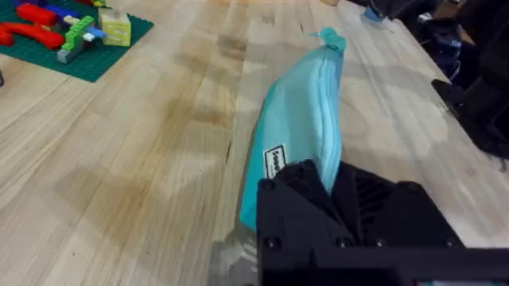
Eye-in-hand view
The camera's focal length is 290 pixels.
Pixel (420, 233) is 13.9 cm above the work surface.
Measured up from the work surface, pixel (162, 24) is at 0.0 cm.
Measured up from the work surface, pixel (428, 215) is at 13.9 cm.
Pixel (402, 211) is 13.6 cm above the work surface.
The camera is 20.1 cm above the work surface.
